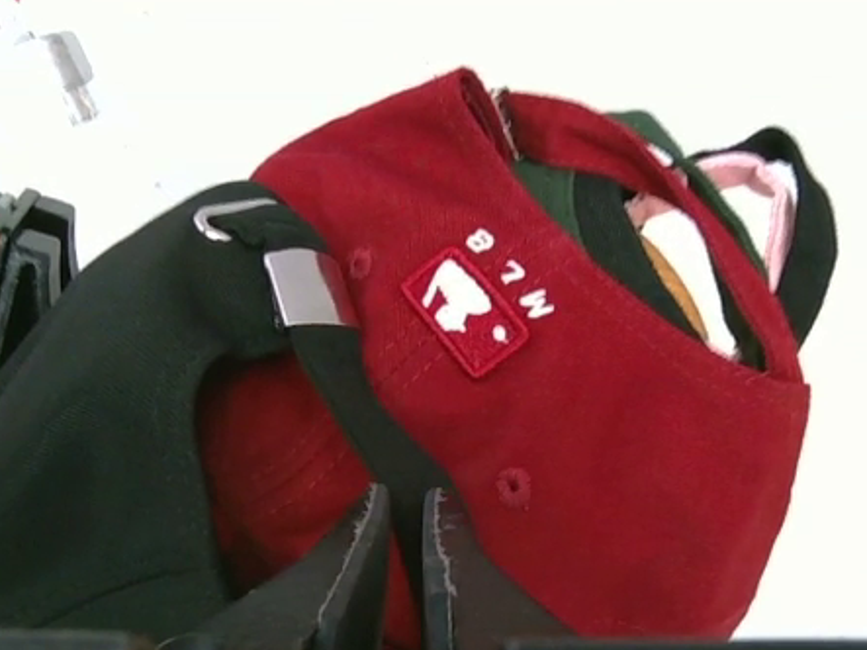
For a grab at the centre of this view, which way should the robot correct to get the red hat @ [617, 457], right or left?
right
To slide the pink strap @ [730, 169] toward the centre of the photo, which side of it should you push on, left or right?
right
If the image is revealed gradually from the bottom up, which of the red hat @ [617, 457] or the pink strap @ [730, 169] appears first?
the red hat
